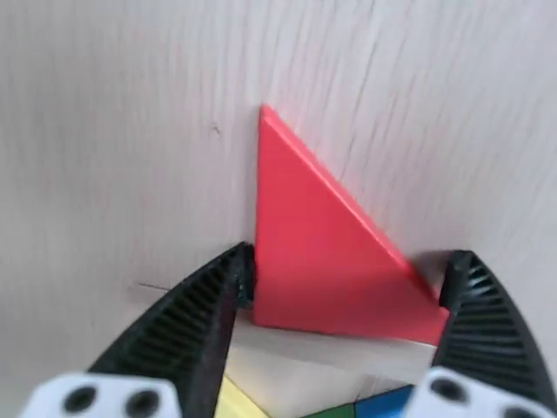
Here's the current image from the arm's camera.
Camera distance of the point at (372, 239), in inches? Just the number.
5
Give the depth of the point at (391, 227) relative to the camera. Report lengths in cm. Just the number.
12
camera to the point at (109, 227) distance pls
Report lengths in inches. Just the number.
5
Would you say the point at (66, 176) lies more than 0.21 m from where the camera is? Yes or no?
no
